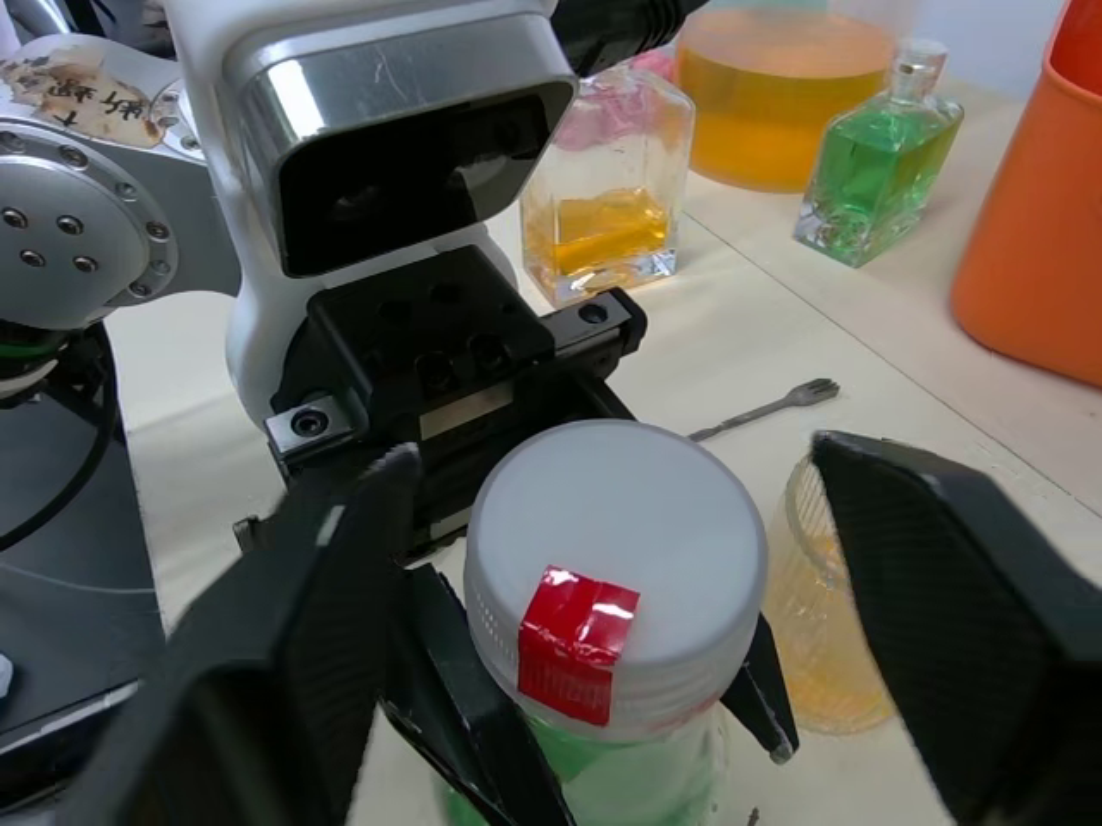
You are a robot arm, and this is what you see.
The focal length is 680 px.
<question>What's the white cap near (610, 499)'s width?
1: 0.039 meters 2: 0.068 meters 3: 0.023 meters</question>
<answer>1</answer>
<question>closer to camera: the yellow-orange liquid near (588, 240) or the white cap near (610, 499)?
1: the white cap 2: the yellow-orange liquid</question>
<answer>1</answer>
